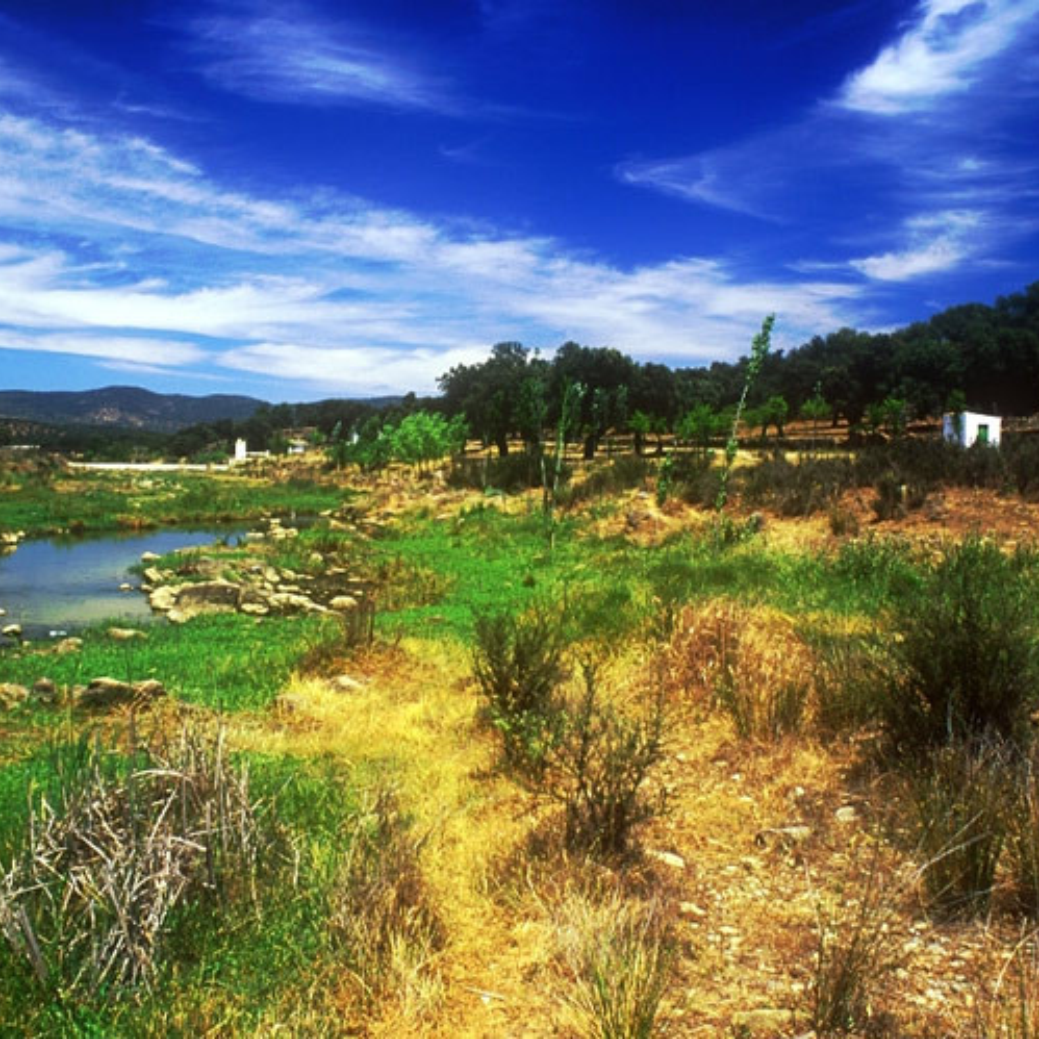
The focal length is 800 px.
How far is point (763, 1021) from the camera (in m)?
3.29
